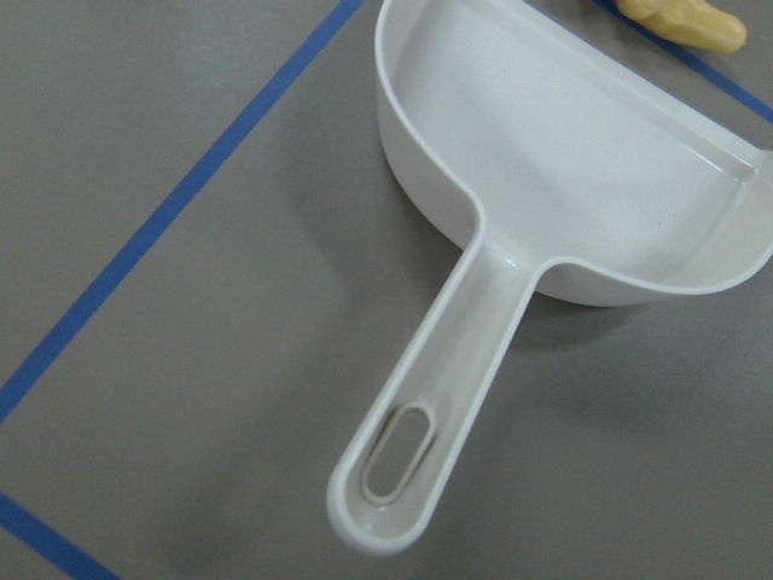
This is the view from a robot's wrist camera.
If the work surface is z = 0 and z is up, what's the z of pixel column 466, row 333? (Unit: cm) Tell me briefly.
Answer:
Relative to the work surface, the height of pixel column 466, row 333 is 4.6 centimeters.
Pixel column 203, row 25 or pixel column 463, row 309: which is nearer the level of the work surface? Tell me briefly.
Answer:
Of pixel column 203, row 25 and pixel column 463, row 309, pixel column 203, row 25 is lower.
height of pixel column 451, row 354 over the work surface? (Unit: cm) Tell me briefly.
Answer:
Relative to the work surface, the height of pixel column 451, row 354 is 4.6 centimeters.
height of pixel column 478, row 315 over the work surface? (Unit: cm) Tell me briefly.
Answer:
Relative to the work surface, the height of pixel column 478, row 315 is 4.6 centimeters.
